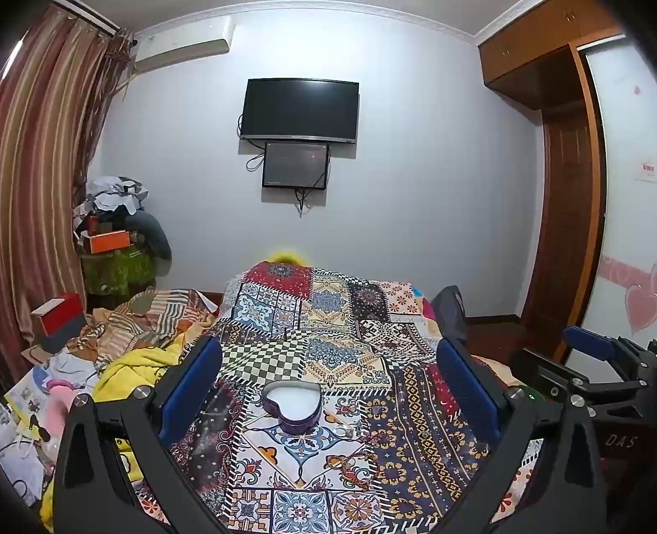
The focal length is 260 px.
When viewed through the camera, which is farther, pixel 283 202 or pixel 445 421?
pixel 283 202

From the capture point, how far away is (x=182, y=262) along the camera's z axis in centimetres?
164.3

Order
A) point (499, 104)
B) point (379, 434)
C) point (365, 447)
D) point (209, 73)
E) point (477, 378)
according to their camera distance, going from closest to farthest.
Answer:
1. point (477, 378)
2. point (365, 447)
3. point (379, 434)
4. point (209, 73)
5. point (499, 104)

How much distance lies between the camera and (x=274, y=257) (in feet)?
5.54

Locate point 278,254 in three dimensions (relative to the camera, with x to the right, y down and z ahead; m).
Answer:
(-0.332, -0.080, 1.686)

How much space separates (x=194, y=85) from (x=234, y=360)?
6.152ft

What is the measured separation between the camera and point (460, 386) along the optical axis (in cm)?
8.3

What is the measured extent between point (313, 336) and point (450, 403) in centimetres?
35.3

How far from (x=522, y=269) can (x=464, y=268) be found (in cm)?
70.7

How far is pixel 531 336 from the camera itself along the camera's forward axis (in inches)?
64.87

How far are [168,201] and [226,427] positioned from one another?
169.6 centimetres

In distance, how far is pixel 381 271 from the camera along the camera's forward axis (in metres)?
1.76

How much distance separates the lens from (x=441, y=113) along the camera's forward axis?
4.830ft

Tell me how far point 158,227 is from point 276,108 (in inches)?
43.22

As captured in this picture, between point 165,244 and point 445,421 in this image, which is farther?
point 165,244

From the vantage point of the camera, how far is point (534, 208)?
5.563ft

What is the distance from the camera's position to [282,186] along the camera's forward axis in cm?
150.5

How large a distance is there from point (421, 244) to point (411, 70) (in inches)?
51.60

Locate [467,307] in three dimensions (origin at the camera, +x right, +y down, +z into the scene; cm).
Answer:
(116.7, 34.3, 190.3)

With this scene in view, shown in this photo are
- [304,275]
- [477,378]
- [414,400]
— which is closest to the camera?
[477,378]

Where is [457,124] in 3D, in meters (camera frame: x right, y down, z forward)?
(0.949, -1.045, 1.498)

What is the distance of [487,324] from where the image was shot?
1.94m

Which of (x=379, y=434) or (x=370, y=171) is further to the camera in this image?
(x=370, y=171)
